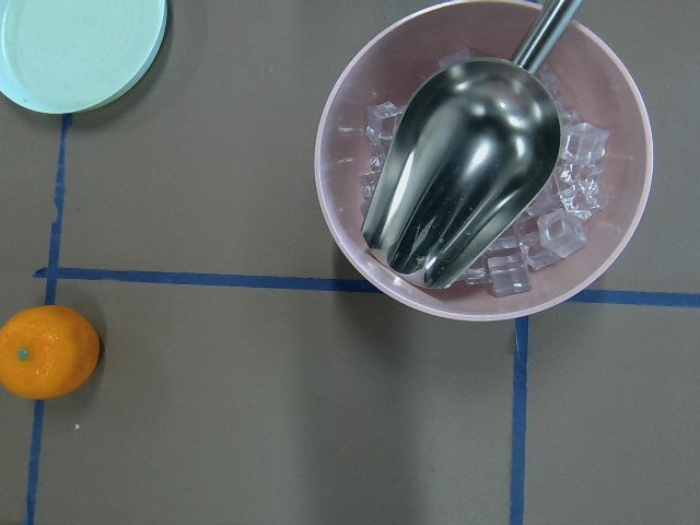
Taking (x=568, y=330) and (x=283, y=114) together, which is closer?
(x=568, y=330)

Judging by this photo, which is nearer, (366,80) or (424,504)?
(366,80)

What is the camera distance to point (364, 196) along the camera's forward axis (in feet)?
1.194

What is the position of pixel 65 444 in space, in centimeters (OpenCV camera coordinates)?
(-24.7, 15.9, 43.5)

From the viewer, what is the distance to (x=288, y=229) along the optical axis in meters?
0.420

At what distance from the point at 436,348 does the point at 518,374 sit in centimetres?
6.4

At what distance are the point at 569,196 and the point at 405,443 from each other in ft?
0.720

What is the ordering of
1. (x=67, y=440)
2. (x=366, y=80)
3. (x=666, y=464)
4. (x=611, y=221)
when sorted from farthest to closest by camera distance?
(x=67, y=440), (x=666, y=464), (x=366, y=80), (x=611, y=221)

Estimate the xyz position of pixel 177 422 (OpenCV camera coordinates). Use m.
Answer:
(-0.145, 0.135, 0.422)

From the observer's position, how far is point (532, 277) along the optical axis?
1.126 ft

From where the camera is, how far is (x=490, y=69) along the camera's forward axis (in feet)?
0.985

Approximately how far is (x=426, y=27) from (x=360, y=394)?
272 millimetres

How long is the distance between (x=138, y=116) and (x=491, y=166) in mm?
315

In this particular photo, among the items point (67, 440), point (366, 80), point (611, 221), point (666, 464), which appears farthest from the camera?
point (67, 440)

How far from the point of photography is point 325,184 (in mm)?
326

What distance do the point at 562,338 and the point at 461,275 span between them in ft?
0.349

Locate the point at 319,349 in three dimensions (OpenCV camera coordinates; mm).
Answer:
(-25, 72, 409)

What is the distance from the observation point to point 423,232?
0.333 m

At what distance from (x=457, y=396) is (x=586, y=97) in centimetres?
23.2

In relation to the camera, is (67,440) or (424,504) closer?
(424,504)

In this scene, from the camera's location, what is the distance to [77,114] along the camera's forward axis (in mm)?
458

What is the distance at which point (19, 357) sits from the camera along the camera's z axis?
38.7cm

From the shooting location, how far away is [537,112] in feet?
0.970
